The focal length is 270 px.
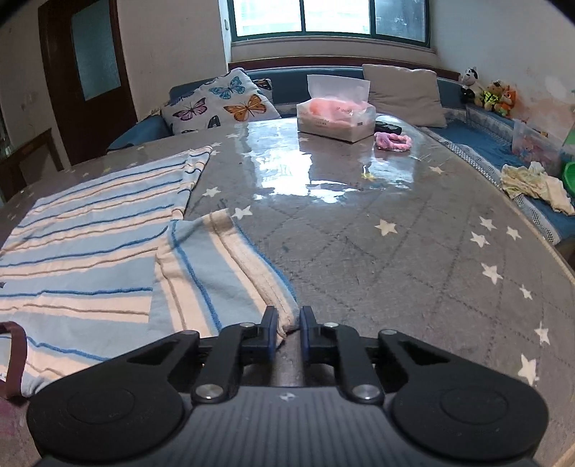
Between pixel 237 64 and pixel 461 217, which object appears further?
pixel 237 64

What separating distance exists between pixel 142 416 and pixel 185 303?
0.14 meters

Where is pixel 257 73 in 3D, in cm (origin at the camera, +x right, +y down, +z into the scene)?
(-20.4, -117.8, 150.9)

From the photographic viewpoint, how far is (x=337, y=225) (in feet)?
0.81

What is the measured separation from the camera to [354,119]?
15.22 inches

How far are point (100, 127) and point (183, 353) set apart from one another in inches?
103.11

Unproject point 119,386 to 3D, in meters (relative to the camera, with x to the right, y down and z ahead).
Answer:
(-0.042, 0.034, 0.051)

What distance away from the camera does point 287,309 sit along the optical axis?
17.4cm

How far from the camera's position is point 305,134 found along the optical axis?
0.45 m

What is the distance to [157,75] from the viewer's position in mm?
1506

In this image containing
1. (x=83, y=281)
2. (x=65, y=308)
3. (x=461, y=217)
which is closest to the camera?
(x=65, y=308)

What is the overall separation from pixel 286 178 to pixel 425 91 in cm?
179.7

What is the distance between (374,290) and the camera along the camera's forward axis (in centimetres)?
18.8

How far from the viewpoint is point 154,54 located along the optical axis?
139.0 centimetres

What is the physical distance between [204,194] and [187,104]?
140.5 centimetres

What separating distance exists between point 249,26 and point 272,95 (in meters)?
1.09

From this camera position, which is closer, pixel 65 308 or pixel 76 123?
pixel 65 308

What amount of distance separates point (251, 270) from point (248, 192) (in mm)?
135

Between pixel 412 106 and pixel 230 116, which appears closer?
pixel 230 116

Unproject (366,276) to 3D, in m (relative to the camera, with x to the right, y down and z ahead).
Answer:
(0.060, 0.021, 0.199)

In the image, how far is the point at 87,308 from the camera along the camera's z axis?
180 millimetres

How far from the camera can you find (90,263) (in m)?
0.23

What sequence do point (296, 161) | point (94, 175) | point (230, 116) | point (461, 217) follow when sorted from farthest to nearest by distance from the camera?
point (230, 116), point (94, 175), point (296, 161), point (461, 217)
